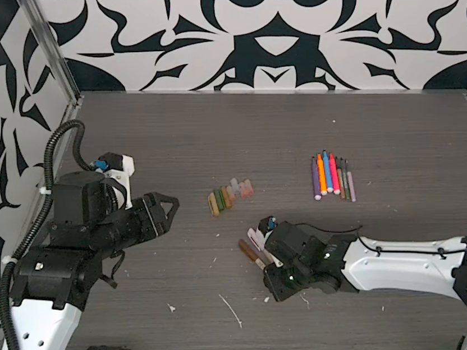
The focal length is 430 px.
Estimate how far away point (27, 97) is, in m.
1.052
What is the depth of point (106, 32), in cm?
111.4
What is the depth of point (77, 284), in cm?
48.9
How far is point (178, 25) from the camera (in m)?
1.110
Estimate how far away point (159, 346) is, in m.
0.810
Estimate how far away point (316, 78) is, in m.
1.250
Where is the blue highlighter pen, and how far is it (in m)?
(329, 188), 1.019 m
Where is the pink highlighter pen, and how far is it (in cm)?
(335, 189), 101.8 cm
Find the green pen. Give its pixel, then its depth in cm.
(344, 165), 105.9 cm
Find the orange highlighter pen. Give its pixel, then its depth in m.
(321, 186), 1.021 m
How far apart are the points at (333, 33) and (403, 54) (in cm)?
21.4
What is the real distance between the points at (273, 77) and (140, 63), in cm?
37.9
